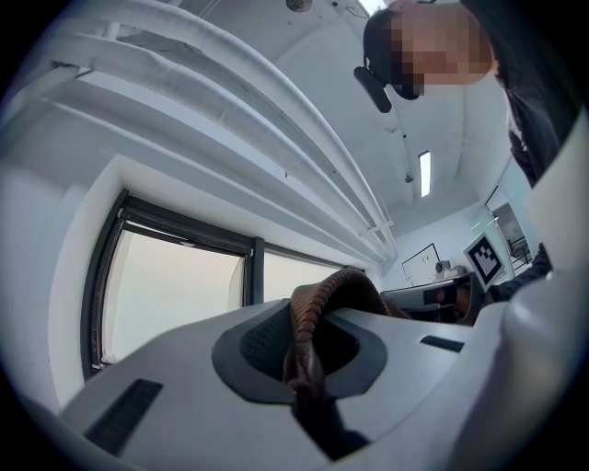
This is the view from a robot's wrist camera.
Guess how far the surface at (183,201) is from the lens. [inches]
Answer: 23.1 inches
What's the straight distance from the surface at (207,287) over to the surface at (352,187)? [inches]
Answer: 44.8 inches
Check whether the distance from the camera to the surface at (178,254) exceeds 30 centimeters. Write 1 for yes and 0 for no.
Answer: 1
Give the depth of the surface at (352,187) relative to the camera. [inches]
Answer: 35.4 inches
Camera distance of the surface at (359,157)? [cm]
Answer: 196.3 centimeters
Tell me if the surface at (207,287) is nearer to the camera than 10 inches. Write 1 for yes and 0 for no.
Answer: 0
